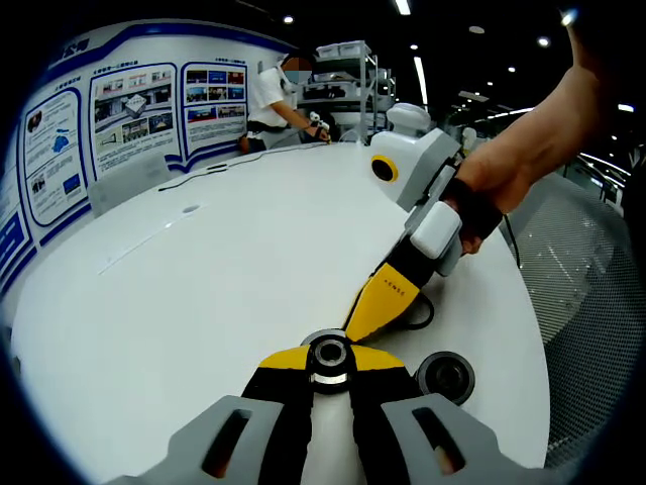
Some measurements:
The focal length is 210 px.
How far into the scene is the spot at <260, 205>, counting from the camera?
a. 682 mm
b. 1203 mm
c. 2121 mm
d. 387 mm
d.
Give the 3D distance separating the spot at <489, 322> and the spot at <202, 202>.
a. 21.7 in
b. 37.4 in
a.
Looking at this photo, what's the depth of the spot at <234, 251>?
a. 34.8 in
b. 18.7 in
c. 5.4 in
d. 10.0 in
d.
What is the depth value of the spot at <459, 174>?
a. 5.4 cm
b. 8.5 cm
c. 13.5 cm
c.
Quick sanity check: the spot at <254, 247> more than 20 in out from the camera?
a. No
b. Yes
a.
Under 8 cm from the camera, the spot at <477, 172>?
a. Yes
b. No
b.
